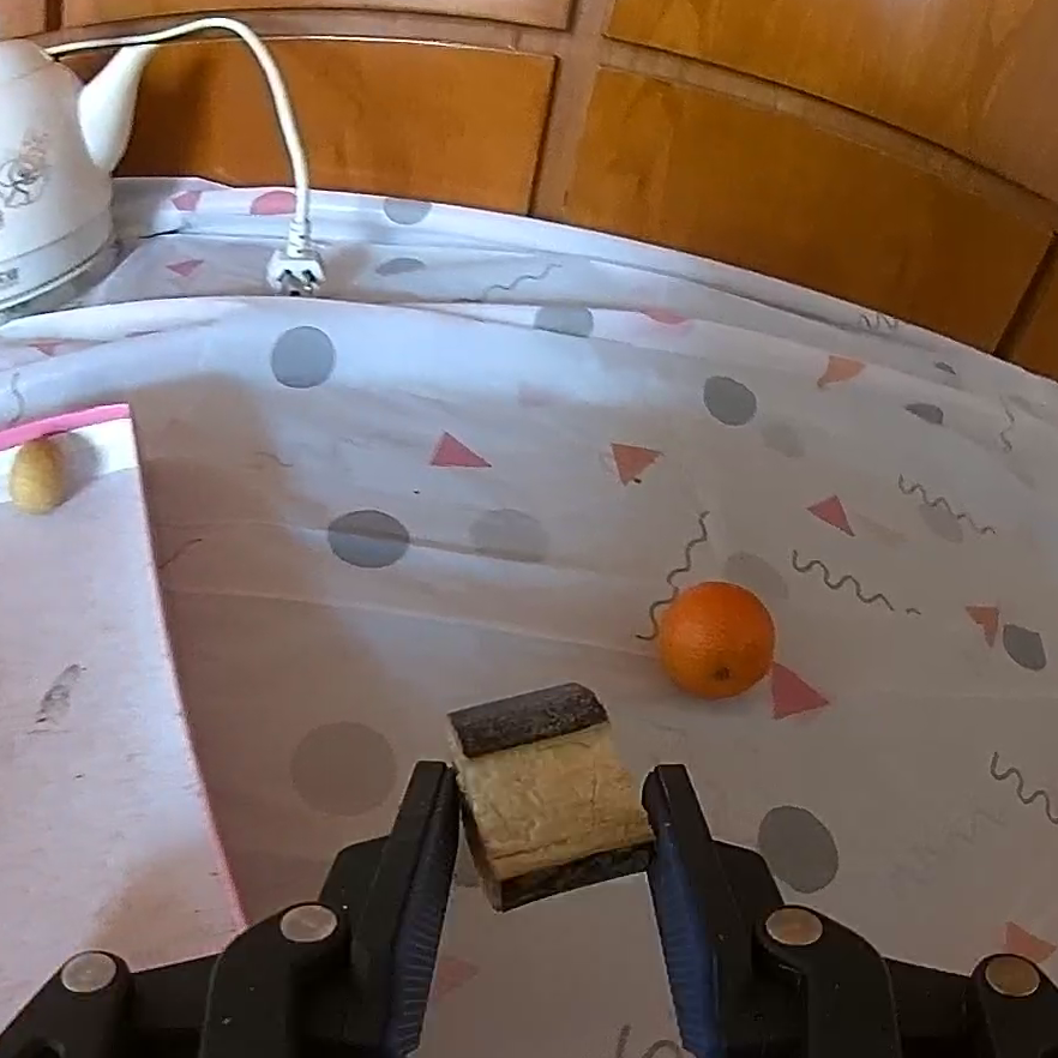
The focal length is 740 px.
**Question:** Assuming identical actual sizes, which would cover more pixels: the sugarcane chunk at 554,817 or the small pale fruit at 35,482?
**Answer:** The sugarcane chunk.

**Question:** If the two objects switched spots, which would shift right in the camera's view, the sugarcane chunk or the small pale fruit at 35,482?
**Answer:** The small pale fruit.

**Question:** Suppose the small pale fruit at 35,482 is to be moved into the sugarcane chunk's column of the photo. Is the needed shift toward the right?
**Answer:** Yes.

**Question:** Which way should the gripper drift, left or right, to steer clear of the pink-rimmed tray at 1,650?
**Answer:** Right.

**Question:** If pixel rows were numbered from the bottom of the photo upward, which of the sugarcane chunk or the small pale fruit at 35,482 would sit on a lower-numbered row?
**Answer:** The sugarcane chunk.

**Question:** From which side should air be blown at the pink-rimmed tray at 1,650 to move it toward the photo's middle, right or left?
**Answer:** Left.

